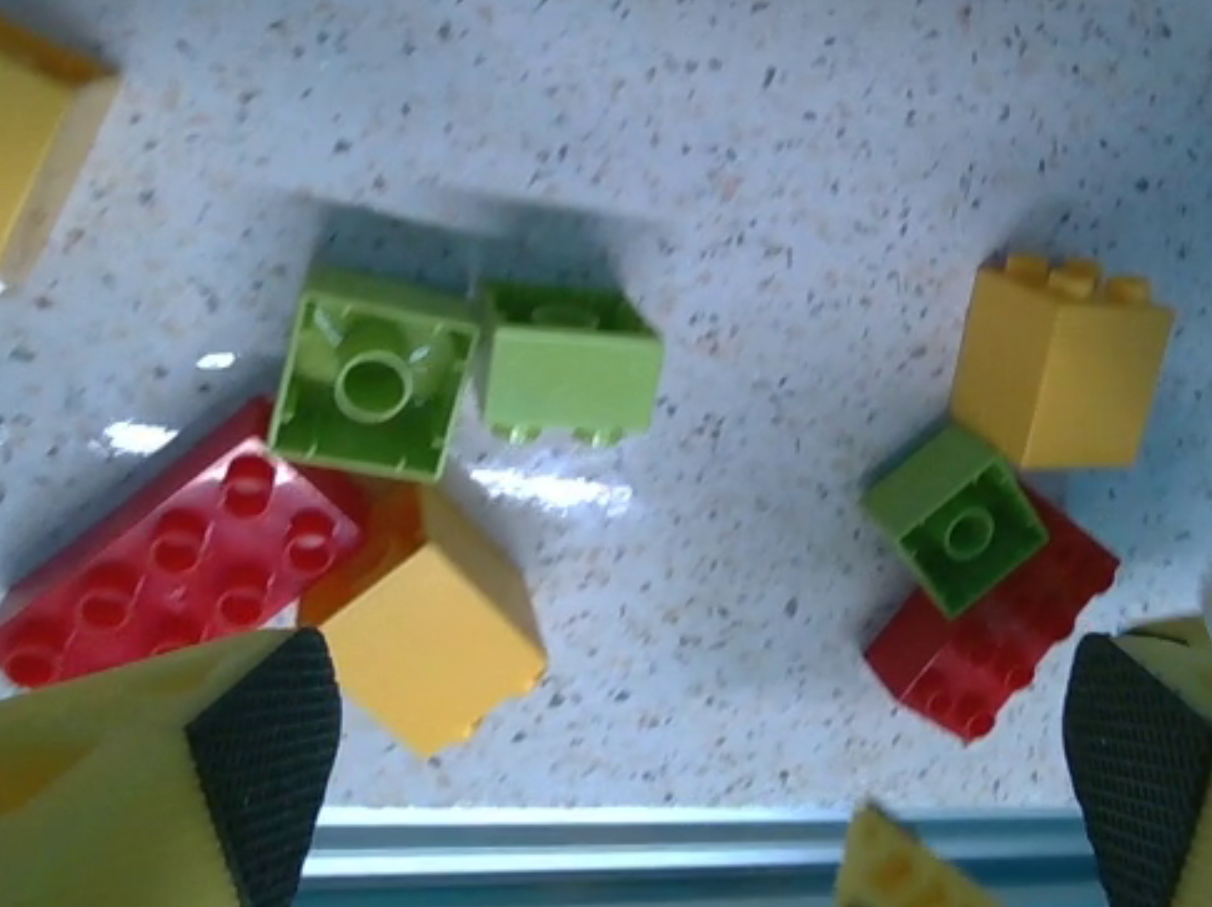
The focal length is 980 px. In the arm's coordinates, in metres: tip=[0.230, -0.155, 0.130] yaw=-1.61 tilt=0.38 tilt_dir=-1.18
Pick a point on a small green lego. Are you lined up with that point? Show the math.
Small green lego: at (573, 363)
Going straight down, the gripper lands at: (534, 371)
Offset right in the image ≈ 0.007 m
Offset up in the image ≈ 0.000 m
Image right, in the arm's axes = (cos(yaw), sin(yaw)) = (cos(-1.61), sin(-1.61)) = (-0.039, -0.999)
Image up, in the arm's axes = (-sin(yaw), cos(yaw)) = (0.999, -0.039)
Move = offset right × image right + offset up × image up = 0.007 × (-0.039, -0.999) + 0.000 × (0.999, -0.039) = (0.000, -0.007) m
Target = tip + move = (0.230, -0.155) + (0.000, -0.007) = (0.230, -0.162) m
Distance to move = √(0.000² + (-0.007)²) = 0.007 m
Lined up (within 0.02 m)? 0.007 < 0.02, so yes
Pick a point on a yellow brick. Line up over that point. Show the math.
Yellow brick: at (1063, 351)
Going straight down, the gripper lands at: (534, 371)
Offset right in the image ≈ 0.113 m
Offset up in the image ≈ -0.009 m, after correcting for the viewing angle (in raw pixels, the point is above the landing spot)
Image right, in the arm's axes = (cos(yaw), sin(yaw)) = (cos(-1.61), sin(-1.61)) = (-0.039, -0.999)
Image up, in the arm's axes = (-sin(yaw), cos(yaw)) = (0.999, -0.039)
Move = offset right × image right + offset up × image up = 0.113 × (-0.039, -0.999) + (-0.009) × (0.999, -0.039) = (-0.013, -0.113) m
Target = tip + move = (0.230, -0.155) + (-0.013, -0.113) = (0.217, -0.268) m
Distance to move = √((-0.013)² + (-0.113)²) = 0.114 m
Lined up to begin with (within 0.02 m)? 0.114 ≥ 0.02, so no
